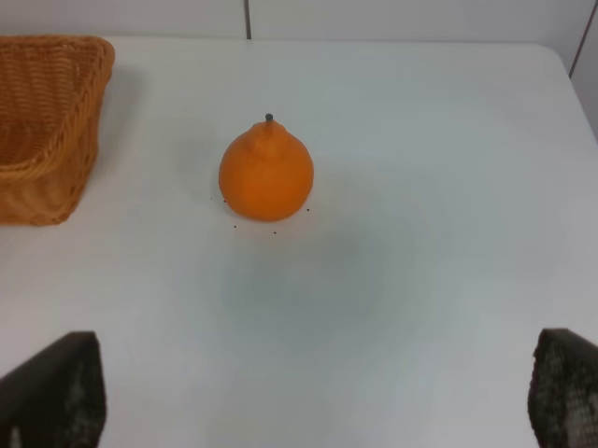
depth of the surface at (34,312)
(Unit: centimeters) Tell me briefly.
It's roughly 45.0 centimeters from the lens.

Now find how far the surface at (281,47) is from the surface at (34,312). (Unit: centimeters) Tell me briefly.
Looks like 41.4 centimeters.

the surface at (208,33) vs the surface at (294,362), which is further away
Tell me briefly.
The surface at (208,33) is further away.

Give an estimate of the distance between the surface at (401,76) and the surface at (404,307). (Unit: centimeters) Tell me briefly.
Around 30.3 centimeters.

